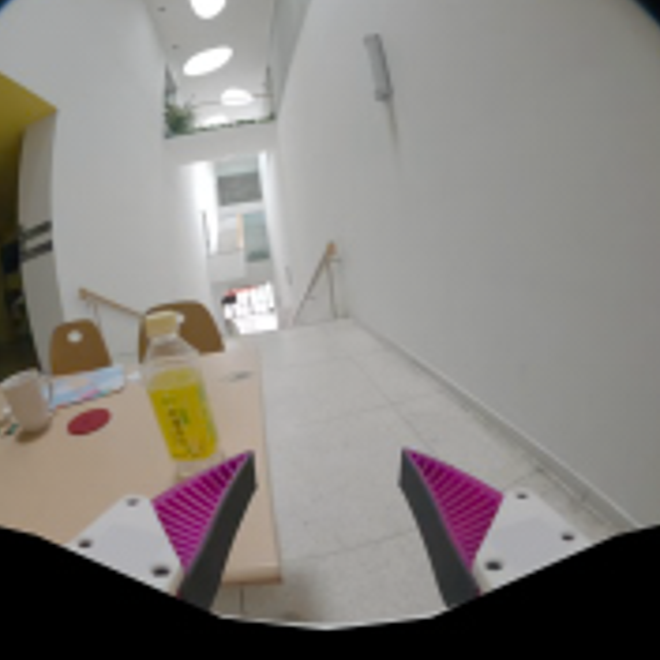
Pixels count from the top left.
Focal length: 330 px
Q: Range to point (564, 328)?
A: That's 105.2 cm.
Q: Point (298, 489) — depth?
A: Depth: 137.3 cm.
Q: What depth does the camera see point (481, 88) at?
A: About 106.0 cm from the camera.
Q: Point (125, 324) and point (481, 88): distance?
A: About 515.2 cm apart.
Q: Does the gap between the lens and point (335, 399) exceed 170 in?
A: No.
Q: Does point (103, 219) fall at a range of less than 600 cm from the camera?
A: Yes.
